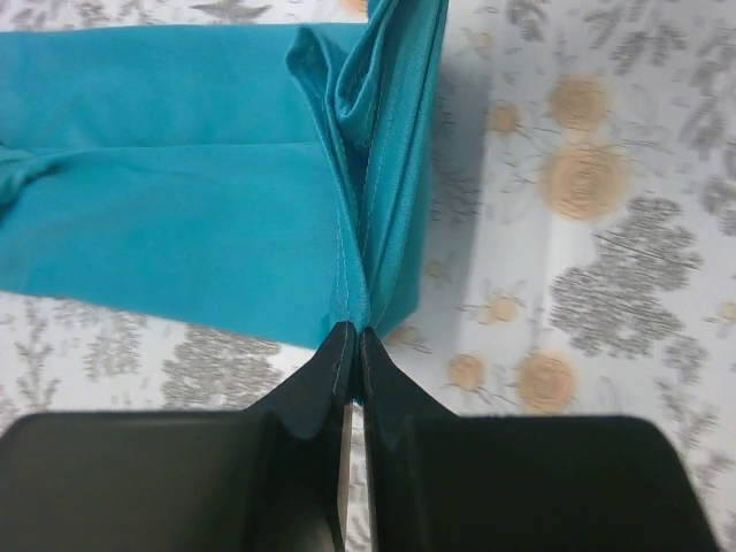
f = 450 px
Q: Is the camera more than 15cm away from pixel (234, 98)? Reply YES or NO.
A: YES
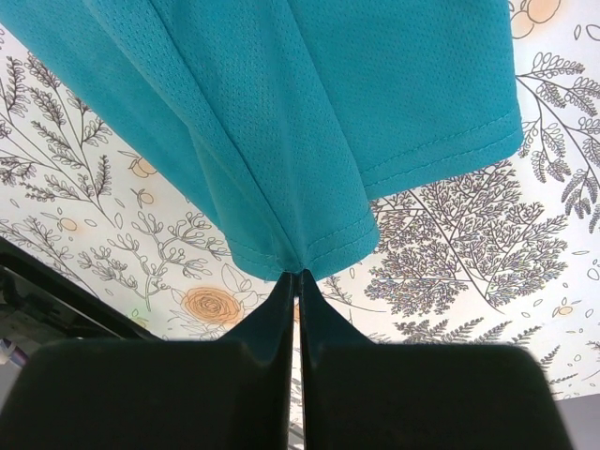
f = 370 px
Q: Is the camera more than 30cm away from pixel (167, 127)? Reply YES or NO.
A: NO
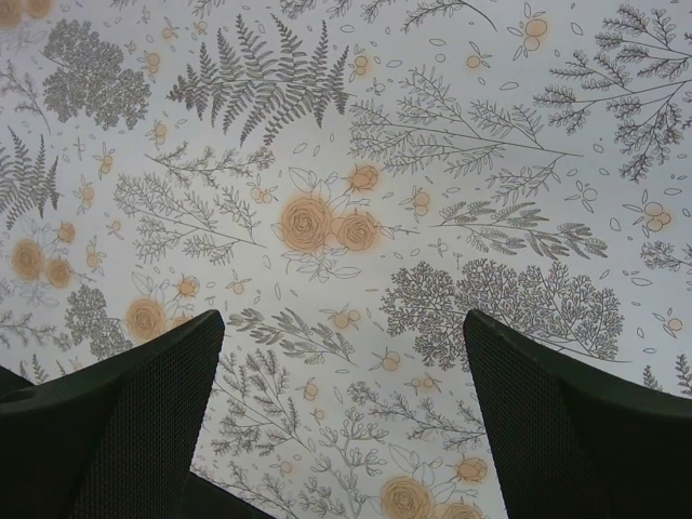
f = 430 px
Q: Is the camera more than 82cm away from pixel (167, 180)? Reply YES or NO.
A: NO
